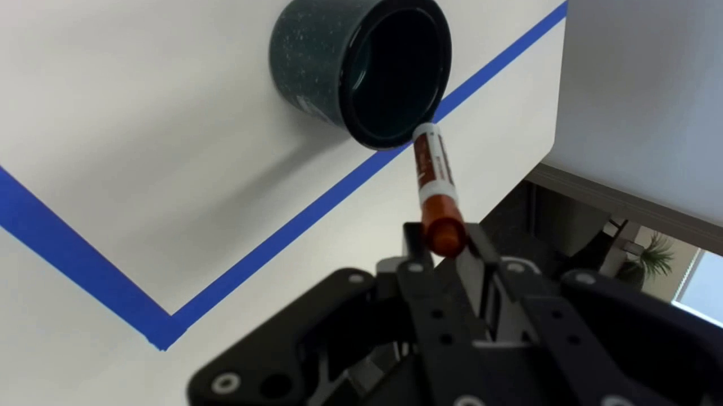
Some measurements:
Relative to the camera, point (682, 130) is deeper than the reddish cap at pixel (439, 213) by 94.8 cm.
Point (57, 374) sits 29.5 cm from the camera.
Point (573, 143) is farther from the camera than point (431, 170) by 119.5 cm.
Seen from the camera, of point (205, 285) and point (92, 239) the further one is point (205, 285).
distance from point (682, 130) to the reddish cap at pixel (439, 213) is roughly 127.2 cm
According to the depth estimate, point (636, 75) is 109.9 cm from the camera.
